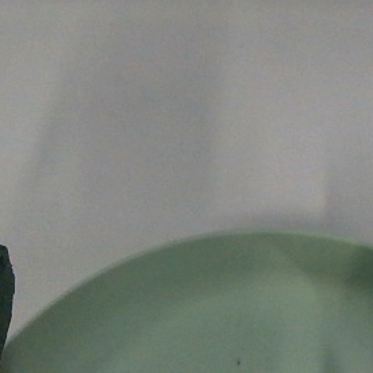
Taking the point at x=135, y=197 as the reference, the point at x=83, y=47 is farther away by 4.9 cm.
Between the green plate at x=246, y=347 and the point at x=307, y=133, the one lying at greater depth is the point at x=307, y=133.
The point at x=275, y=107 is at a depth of 21.7 cm.
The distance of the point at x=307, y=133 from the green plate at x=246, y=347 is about 8.6 cm.
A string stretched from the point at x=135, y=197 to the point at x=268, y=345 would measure 7.2 cm.
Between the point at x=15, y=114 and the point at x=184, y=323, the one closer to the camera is the point at x=184, y=323.
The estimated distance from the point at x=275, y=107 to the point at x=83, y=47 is 9.7 cm.
